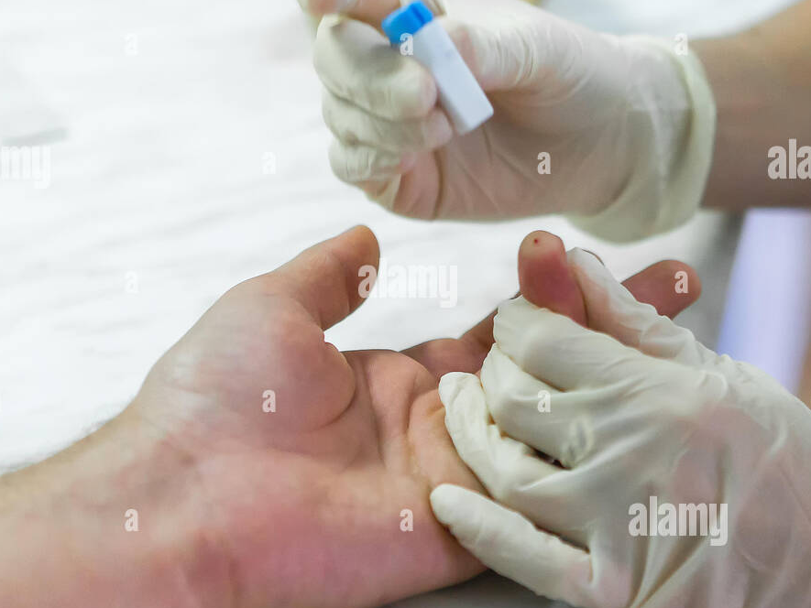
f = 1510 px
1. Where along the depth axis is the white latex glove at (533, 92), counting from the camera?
About 614 millimeters
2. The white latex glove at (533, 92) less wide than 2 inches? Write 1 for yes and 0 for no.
0
